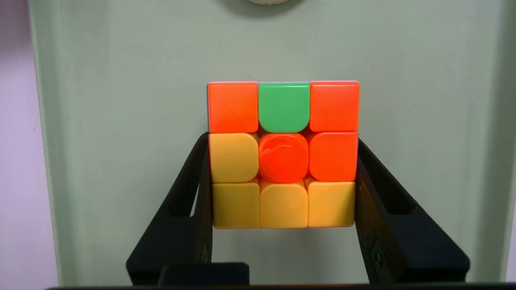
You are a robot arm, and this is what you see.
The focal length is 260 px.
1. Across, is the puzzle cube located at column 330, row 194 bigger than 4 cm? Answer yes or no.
No
